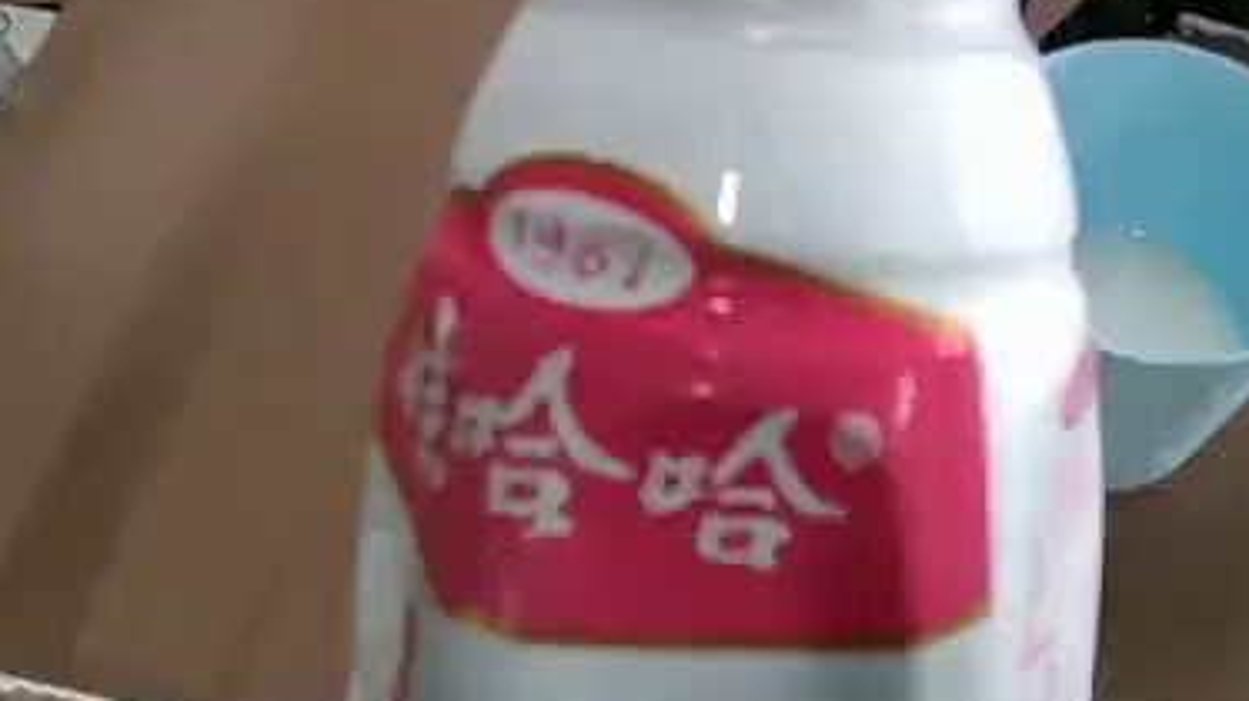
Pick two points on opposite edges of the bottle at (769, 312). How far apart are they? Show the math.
True size ≈ 4.6 cm
Opposite edges: (408, 289), (1088, 334)
Size in pixels = √((1088 - 408)² + (334 - 289)²) = 681 px
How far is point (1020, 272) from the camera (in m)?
0.085
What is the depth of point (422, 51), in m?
0.381
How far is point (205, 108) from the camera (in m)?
0.371
